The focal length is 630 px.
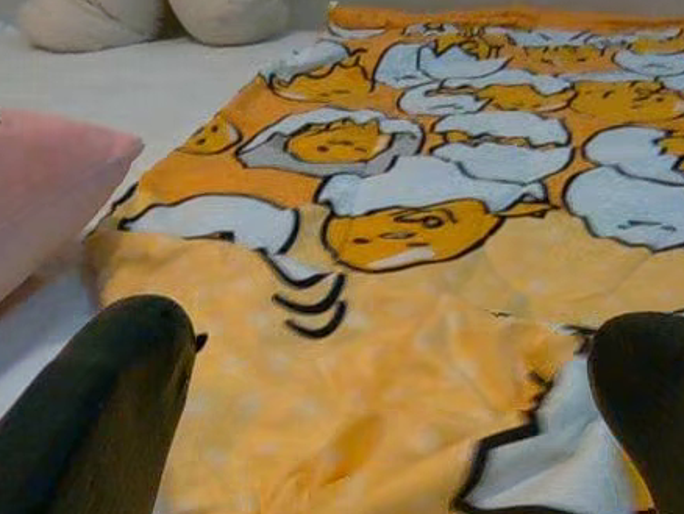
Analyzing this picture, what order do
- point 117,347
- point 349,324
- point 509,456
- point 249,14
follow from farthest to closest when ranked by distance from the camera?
1. point 249,14
2. point 349,324
3. point 509,456
4. point 117,347

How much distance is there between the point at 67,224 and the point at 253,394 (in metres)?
0.183

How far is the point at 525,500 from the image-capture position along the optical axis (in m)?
0.203

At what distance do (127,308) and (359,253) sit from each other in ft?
1.213

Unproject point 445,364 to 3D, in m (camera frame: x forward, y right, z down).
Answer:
(0.285, 0.047, 0.049)

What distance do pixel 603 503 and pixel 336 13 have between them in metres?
1.137

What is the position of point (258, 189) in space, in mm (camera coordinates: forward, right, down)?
(560, -74, -58)

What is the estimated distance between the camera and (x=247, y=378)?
0.317 m

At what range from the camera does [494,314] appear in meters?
0.317

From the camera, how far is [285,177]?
0.583 metres

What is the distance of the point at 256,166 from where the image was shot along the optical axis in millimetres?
609

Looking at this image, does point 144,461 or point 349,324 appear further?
point 349,324

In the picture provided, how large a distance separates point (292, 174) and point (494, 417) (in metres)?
0.390

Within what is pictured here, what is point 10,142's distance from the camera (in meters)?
0.371

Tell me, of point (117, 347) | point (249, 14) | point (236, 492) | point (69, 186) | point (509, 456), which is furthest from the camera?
point (249, 14)

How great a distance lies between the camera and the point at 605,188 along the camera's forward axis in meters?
0.542

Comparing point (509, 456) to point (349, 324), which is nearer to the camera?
point (509, 456)

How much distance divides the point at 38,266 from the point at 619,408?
0.390 metres

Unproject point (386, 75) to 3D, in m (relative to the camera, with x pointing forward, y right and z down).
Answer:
(0.873, 0.060, -0.245)

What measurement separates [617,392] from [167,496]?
231mm

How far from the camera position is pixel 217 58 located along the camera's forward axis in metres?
1.044

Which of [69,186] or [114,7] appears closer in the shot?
[69,186]

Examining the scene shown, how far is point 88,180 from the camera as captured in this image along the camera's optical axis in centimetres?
40.4
